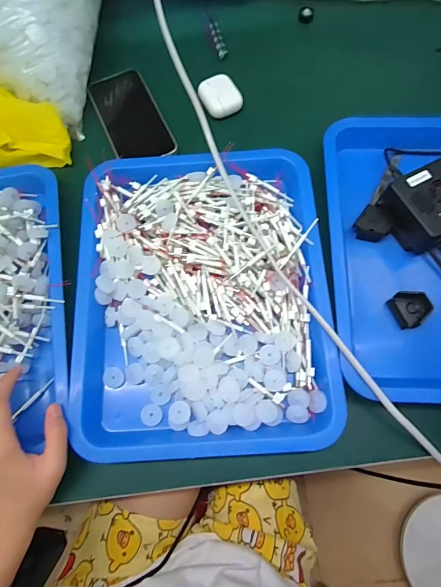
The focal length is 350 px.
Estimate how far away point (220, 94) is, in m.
0.461
